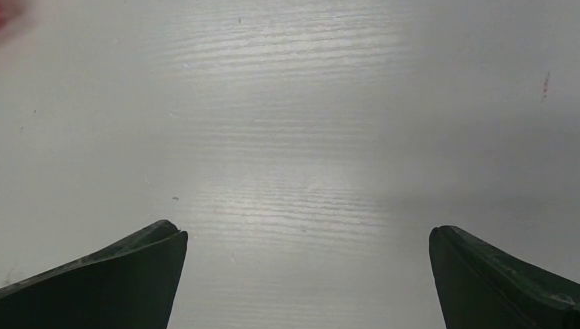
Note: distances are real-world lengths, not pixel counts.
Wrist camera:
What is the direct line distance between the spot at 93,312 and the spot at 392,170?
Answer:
roughly 20.2 cm
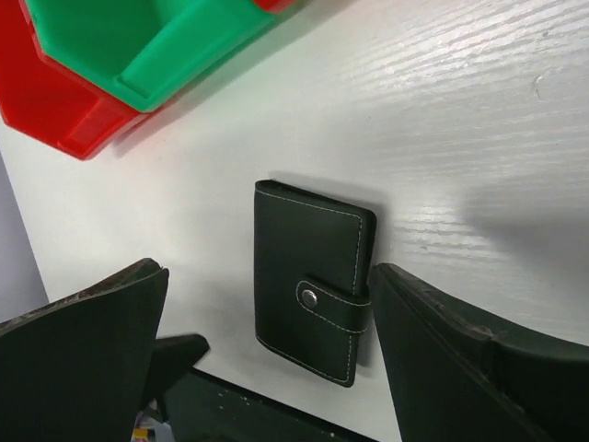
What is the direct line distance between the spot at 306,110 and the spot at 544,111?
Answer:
roughly 10.7 cm
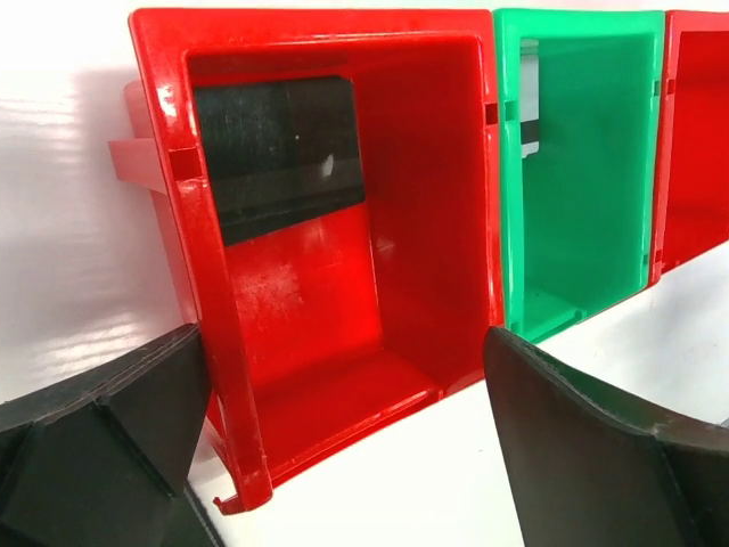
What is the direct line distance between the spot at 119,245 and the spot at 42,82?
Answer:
roughly 6.0 cm
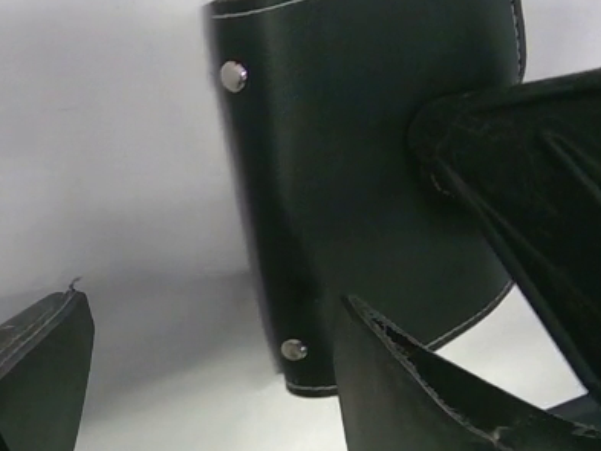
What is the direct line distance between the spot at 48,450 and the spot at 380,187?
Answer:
roughly 9.7 cm
